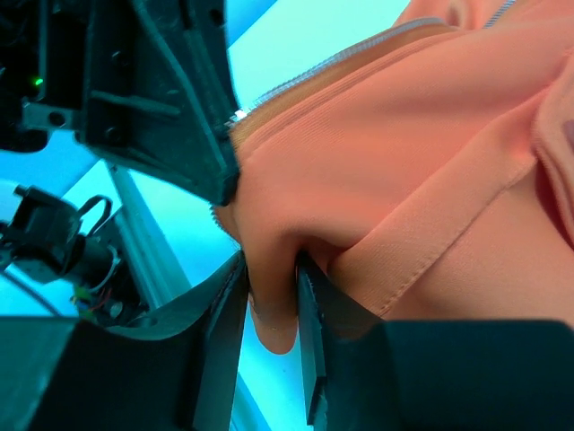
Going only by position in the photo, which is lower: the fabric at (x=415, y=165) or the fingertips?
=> the fingertips
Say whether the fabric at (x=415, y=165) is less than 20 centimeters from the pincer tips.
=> yep
